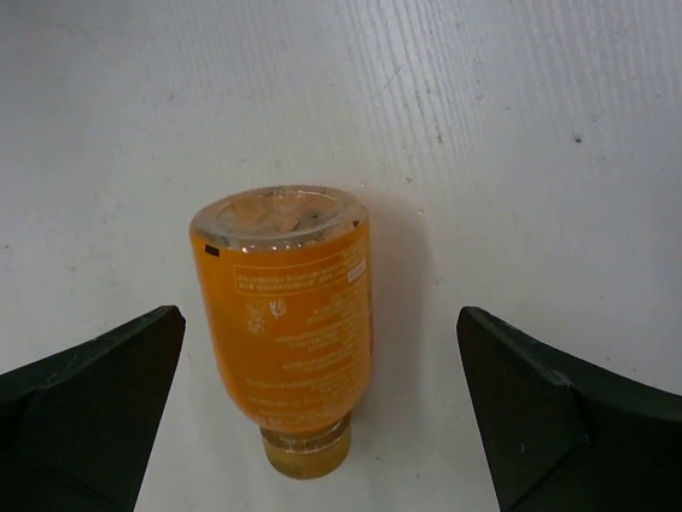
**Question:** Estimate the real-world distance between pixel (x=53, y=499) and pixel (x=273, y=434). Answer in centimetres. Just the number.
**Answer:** 12.1

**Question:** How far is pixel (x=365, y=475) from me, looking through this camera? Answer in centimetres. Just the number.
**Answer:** 22.9

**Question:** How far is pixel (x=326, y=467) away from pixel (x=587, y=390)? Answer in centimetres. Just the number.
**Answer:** 14.8

